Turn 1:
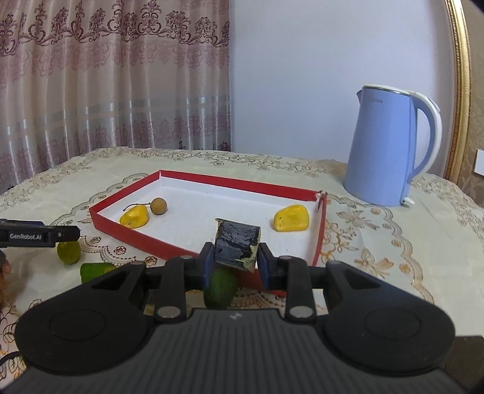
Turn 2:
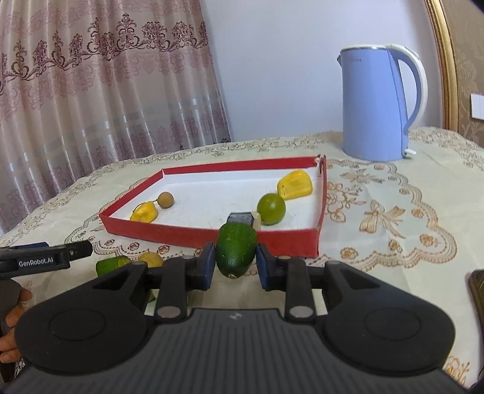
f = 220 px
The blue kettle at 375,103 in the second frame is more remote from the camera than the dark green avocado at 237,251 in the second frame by 216 millimetres.
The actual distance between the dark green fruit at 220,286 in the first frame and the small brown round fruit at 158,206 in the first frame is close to 191 millimetres.
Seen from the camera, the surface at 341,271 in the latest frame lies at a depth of 78 millimetres.
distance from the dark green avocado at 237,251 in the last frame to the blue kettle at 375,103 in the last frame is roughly 395 millimetres
